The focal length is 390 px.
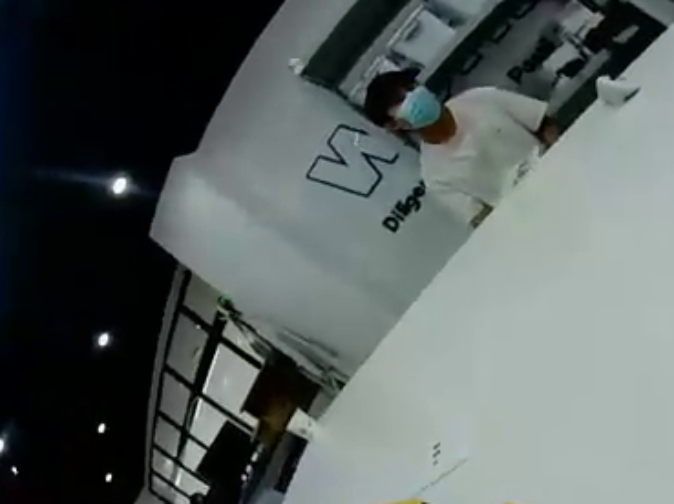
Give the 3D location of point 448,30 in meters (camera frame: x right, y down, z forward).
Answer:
(0.454, -1.128, 1.644)

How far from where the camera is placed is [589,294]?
0.802 feet

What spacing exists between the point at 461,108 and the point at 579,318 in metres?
1.148

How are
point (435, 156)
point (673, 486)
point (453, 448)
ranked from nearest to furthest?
1. point (673, 486)
2. point (453, 448)
3. point (435, 156)

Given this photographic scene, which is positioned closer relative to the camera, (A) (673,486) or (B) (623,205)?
(A) (673,486)

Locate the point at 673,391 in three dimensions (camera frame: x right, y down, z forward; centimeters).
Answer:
(15.2, 6.0, 11.8)

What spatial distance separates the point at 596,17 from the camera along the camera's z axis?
1.526 meters

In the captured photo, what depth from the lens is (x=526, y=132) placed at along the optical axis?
3.811ft

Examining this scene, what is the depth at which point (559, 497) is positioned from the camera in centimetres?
14.1

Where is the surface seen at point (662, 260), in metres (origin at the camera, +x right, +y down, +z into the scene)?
(0.205, -0.005, 0.184)

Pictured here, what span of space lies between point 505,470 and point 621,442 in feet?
0.301

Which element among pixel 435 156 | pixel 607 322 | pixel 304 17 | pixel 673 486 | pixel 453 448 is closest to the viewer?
pixel 673 486

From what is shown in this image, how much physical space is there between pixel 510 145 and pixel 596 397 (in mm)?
1189

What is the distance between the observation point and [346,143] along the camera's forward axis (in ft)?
8.220

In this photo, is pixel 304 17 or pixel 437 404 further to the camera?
pixel 304 17

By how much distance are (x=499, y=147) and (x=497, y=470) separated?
3.919ft

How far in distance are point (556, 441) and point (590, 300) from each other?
0.116 m

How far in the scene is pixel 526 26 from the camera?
6.294 ft

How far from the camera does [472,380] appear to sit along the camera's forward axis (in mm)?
337

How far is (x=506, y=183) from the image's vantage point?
122.3 centimetres

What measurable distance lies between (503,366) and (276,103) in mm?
2584

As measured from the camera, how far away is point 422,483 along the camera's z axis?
28.7 cm

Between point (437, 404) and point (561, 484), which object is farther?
point (437, 404)
